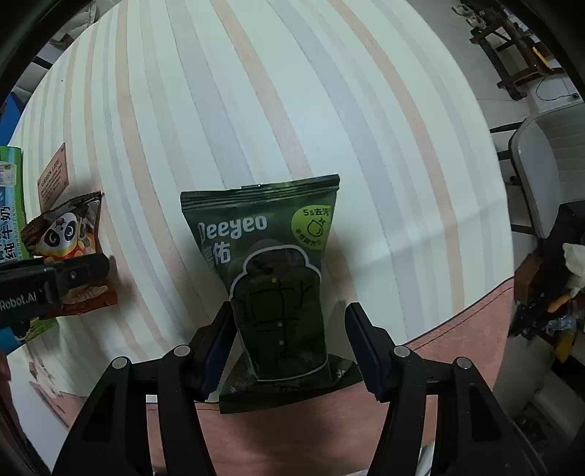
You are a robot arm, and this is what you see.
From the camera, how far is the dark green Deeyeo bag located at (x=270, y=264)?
0.084 m.
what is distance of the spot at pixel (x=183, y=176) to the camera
0.113 m.
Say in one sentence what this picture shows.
A dark green bag lies on a table with a striped cloth, with black gripper fingers near it and a shiny wrapper off to the left.
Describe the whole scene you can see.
I'm looking down at a rounded table covered with a pale striped cloth that has a pinkish-brown border. A dark green bag with a bottle shape printed on it lies in the middle, and a smaller shiny wrapper and part of a blue and green item are at the left edge. Black ridged gripper fingers reach in from the bottom and left, and a grey floor with a chair and some clutter is visible to the right.
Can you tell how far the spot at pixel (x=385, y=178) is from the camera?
0.114 m.
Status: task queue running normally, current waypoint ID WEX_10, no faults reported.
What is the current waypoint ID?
WEX_10
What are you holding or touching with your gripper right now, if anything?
Nothing that I can see
